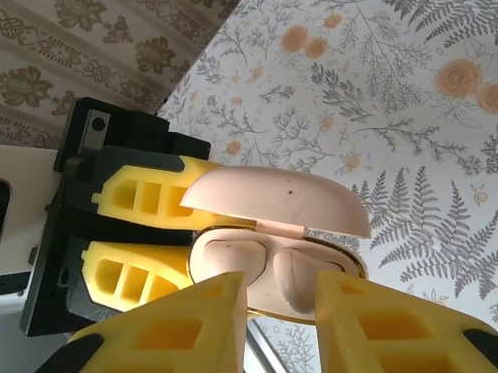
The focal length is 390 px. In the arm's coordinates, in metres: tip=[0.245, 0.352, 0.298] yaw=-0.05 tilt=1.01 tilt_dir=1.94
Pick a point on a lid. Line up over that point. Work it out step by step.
Lid: at (260, 194)
Spot straight below the gripper: (304, 291)
Offset right in the image ≈ -0.001 m
Offset up in the image ≈ 0.022 m
Image right, in the arm's axes = (cos(yaw), sin(yaw)) = (cos(-0.05), sin(-0.05)) = (0.999, -0.050)
Image up, in the arm's axes = (-sin(yaw), cos(yaw)) = (0.050, 0.999)
Move = offset right × image right + offset up × image up = -0.001 × (0.999, -0.050) + 0.022 × (0.050, 0.999) = (0.000, 0.022) m
Goal = tip + move = (0.245, 0.352) + (0.000, 0.022) = (0.245, 0.374) m
Length of the move = √(0.000² + 0.022²) = 0.022 m
Lined up to begin with (within 0.02 m)? 0.022 ≥ 0.02, so no
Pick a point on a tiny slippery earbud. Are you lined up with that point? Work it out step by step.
Tiny slippery earbud: at (225, 255)
Spot straight below the gripper: (304, 291)
Offset right in the image ≈ -0.020 m
Offset up in the image ≈ 0.010 m
Image right, in the arm's axes = (cos(yaw), sin(yaw)) = (cos(-0.05), sin(-0.05)) = (0.999, -0.050)
Image up, in the arm's axes = (-sin(yaw), cos(yaw)) = (0.050, 0.999)
Move = offset right × image right + offset up × image up = -0.020 × (0.999, -0.050) + 0.010 × (0.050, 0.999) = (-0.019, 0.011) m
Goal = tip + move = (0.245, 0.352) + (-0.019, 0.011) = (0.226, 0.363) m
Length of the move = √((-0.019)² + 0.011²) = 0.022 m
Lined up (within 0.02 m)? 0.022 ≥ 0.02, so no
